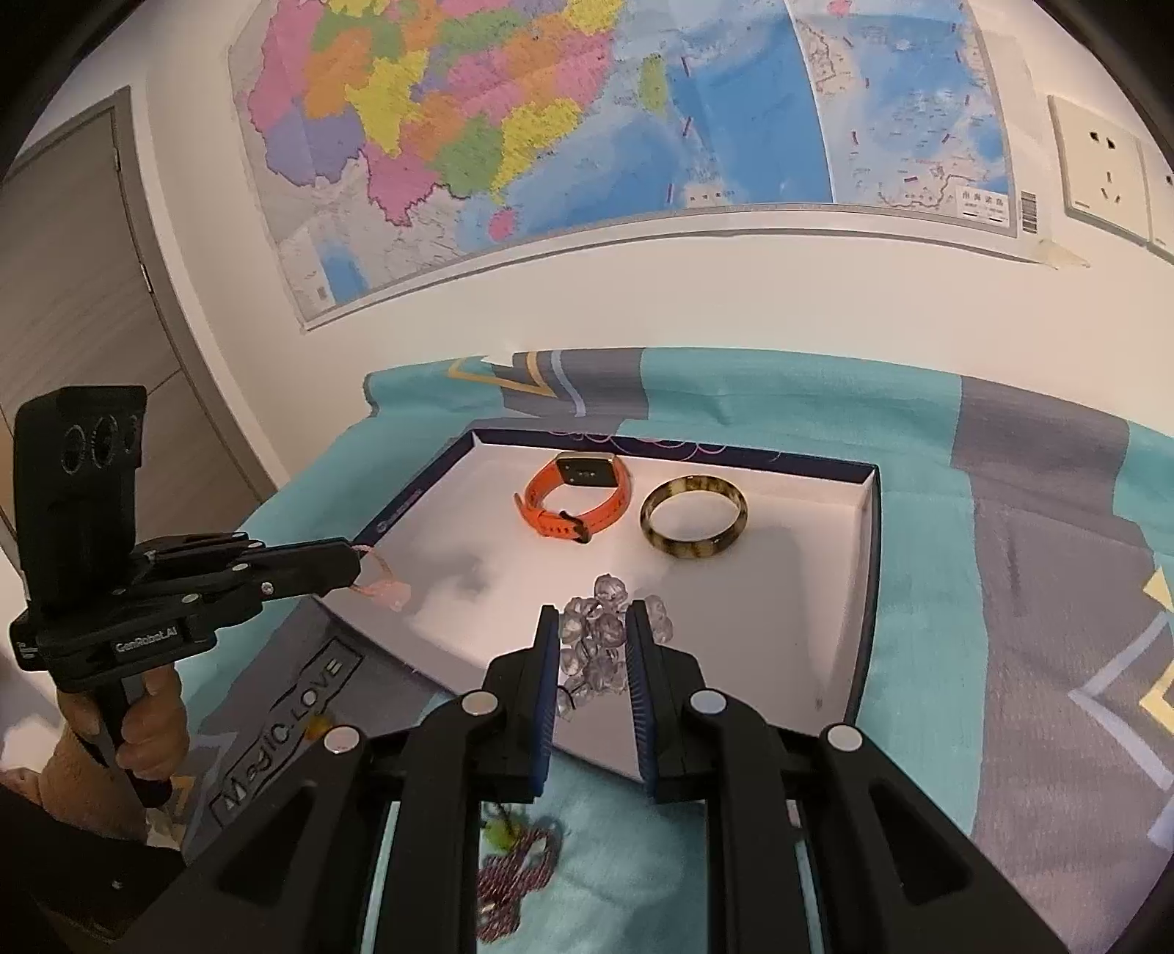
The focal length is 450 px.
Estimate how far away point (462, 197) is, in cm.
33.9
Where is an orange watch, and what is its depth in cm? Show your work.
Pixel: (572, 468)
Edges: (537, 531), (619, 459)
Size in pixels = √((619 − 537)² + (531 − 459)²) = 109 px
Actual size ≈ 6.8 cm
Distance = focal length × actual size ÷ size in pixels = 450 × 6.8 ÷ 109 = 28.1 cm
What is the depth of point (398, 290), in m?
0.463
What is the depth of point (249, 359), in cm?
86.4
